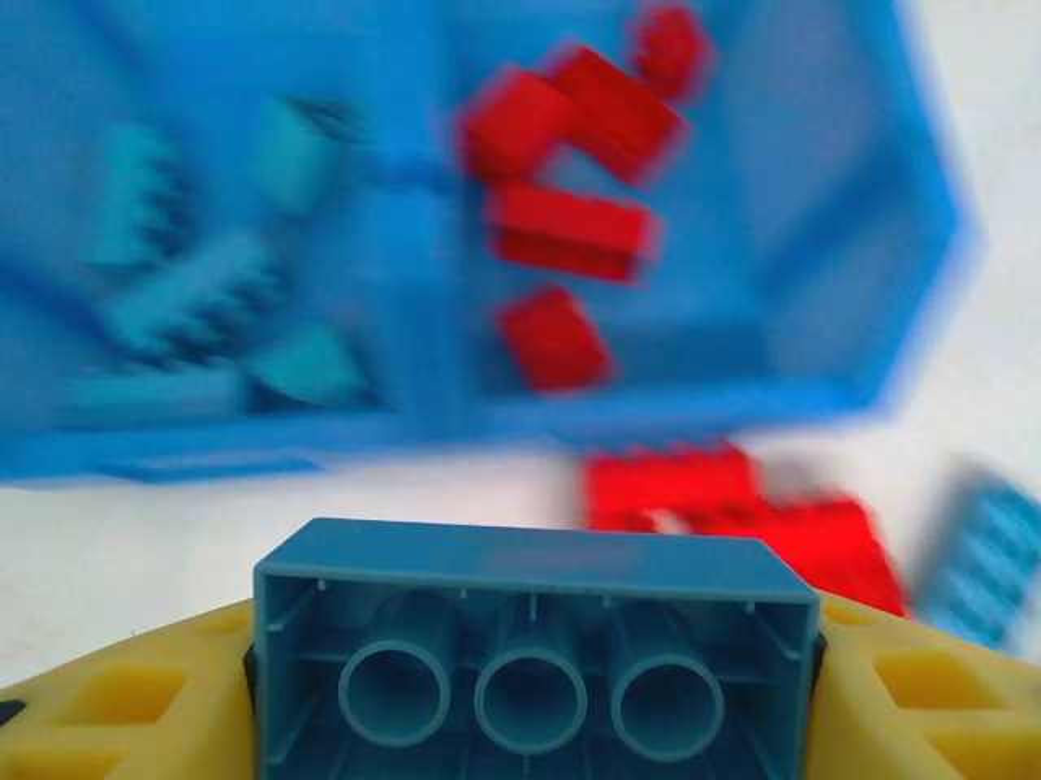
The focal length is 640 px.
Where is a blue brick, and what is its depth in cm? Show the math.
Position in the image: (428, 650)
Edge pixels: (257, 649), (812, 649)
Apparent size = 812 - 257 = 555 px
Real size: about 6.4 cm
Depth = focal length * real size / apparent size = 640 * 6.4 / 555 = 7.4 cm
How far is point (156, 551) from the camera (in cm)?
25.5
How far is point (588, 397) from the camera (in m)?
0.218
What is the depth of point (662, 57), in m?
0.290
